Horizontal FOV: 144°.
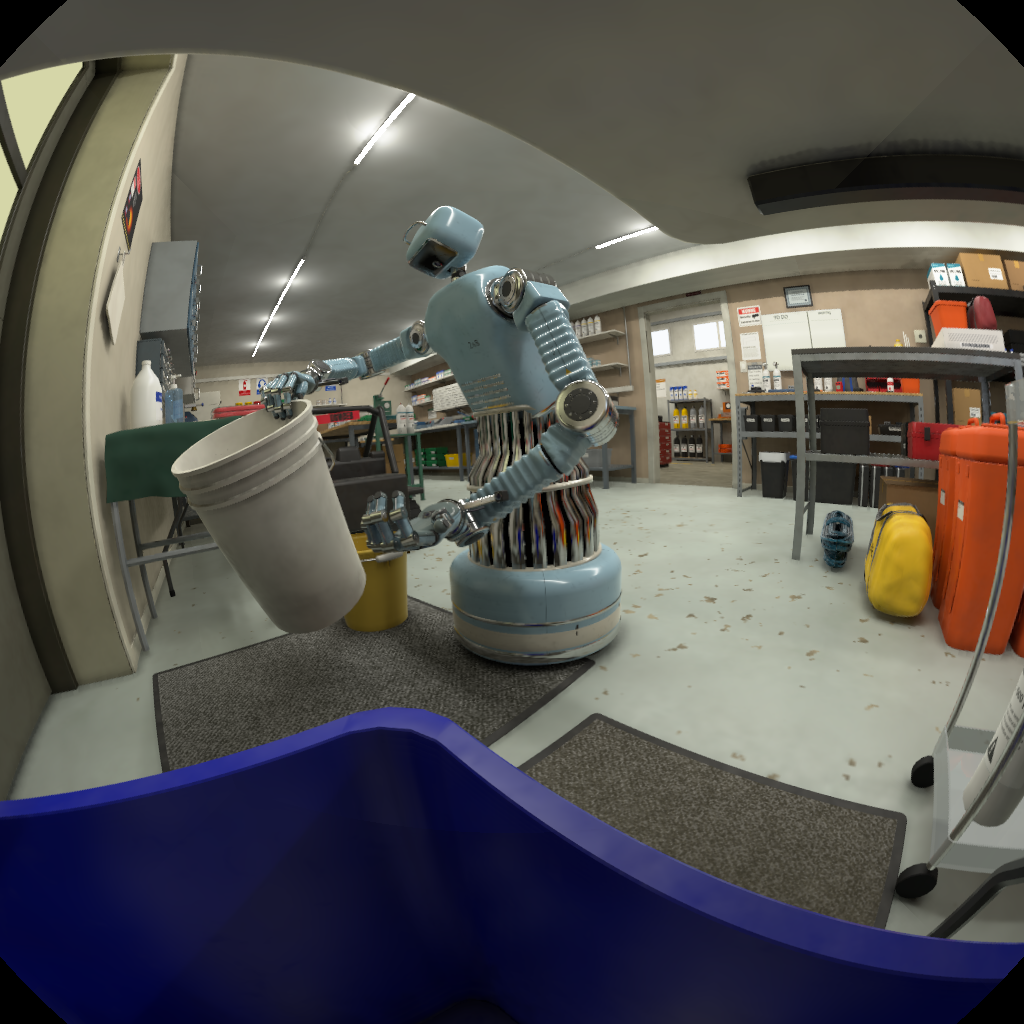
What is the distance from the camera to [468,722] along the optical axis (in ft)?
2.412

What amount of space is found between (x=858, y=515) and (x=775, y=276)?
2.471m

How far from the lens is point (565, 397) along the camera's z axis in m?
0.638

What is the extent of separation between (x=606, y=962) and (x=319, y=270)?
449.6 centimetres

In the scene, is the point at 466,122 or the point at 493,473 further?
the point at 466,122

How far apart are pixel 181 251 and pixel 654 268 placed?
4.023 metres

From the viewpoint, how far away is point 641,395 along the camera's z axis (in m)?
4.482

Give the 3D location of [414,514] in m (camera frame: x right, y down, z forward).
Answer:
(-0.525, 0.013, 2.160)

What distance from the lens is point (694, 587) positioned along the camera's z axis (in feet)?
4.462

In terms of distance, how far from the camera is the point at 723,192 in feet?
0.655

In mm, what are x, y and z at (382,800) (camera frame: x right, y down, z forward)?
(-70, 155, 174)

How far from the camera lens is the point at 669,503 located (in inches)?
124.26

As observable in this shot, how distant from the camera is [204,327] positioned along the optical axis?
380.6 centimetres

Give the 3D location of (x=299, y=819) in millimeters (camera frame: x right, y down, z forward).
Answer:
(-107, 155, 145)

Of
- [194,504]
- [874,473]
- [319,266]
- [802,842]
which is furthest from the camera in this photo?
[319,266]

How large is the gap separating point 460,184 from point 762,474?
11.042 ft

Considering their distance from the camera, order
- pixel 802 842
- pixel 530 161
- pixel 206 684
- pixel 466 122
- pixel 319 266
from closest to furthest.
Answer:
pixel 802 842, pixel 206 684, pixel 466 122, pixel 530 161, pixel 319 266

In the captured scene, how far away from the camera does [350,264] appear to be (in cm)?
325.3

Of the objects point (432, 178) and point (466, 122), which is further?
point (432, 178)

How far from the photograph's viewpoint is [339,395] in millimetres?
7236

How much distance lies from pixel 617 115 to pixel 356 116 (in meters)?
2.429

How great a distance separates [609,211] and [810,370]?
6.913 feet

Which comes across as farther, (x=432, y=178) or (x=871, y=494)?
(x=871, y=494)
